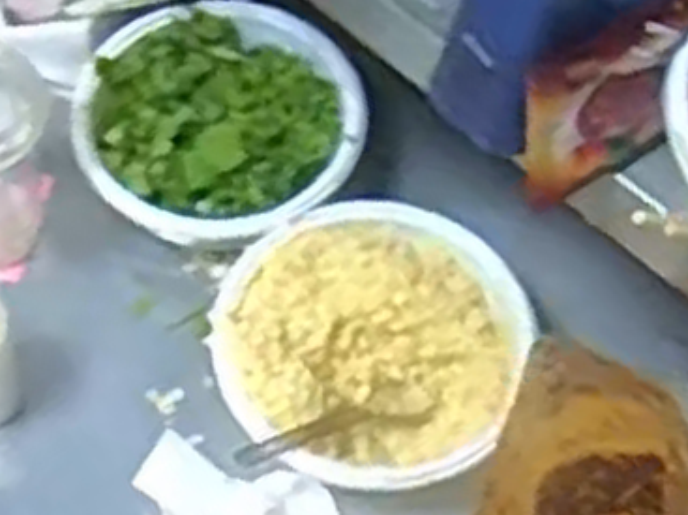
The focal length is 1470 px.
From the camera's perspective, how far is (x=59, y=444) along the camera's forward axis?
2.683ft

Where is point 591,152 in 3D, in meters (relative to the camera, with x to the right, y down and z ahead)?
(0.102, -0.044, 0.626)

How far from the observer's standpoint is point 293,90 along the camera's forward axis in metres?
0.906

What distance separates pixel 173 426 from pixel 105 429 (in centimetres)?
3.8

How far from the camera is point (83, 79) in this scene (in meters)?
0.899

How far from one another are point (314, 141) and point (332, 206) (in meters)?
0.058

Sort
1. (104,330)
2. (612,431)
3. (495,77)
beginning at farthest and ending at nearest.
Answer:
(104,330) → (612,431) → (495,77)

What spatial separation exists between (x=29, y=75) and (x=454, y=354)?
28.5 centimetres

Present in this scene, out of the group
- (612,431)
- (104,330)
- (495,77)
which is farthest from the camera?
(104,330)

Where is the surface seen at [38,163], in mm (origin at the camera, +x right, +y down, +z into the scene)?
(-191, -59, 909)

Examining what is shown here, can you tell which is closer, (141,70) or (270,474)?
(270,474)

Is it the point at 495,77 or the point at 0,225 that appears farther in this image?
the point at 0,225

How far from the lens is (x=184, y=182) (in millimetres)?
870

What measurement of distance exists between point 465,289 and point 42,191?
280mm

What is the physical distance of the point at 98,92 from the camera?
885mm

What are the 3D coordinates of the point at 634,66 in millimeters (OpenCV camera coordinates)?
(116, -77, 609)

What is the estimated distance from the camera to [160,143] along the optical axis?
2.879ft

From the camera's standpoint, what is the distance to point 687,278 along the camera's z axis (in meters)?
0.671

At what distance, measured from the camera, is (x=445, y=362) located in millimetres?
840

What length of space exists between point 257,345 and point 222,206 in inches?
4.19

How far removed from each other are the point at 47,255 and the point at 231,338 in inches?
6.06

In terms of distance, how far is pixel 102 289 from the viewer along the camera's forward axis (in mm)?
865

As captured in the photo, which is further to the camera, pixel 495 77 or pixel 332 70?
pixel 332 70
